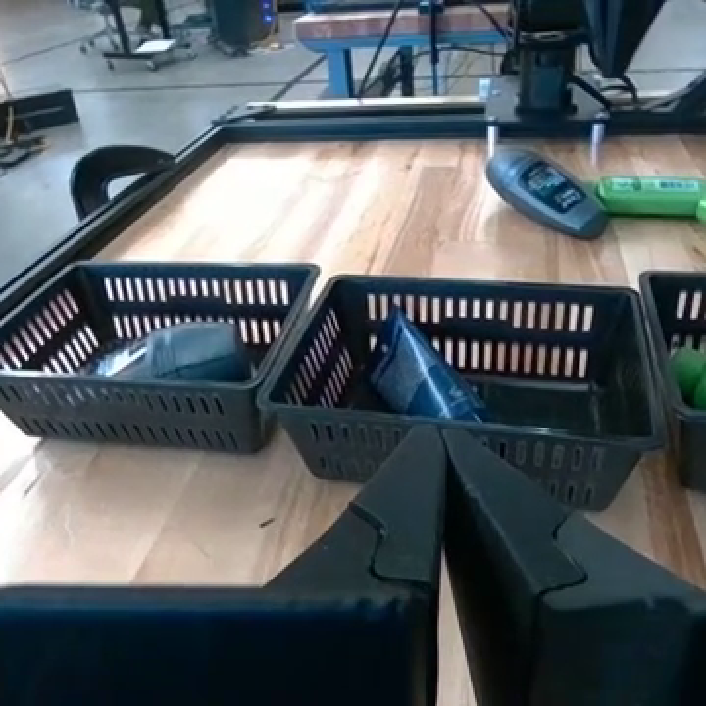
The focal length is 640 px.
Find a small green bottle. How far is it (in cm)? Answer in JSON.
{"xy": [630, 195], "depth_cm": 49.5}
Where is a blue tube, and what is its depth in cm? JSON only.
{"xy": [416, 383], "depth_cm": 30.5}
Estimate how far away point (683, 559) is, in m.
0.25
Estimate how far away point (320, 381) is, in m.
0.32
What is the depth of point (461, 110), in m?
0.77
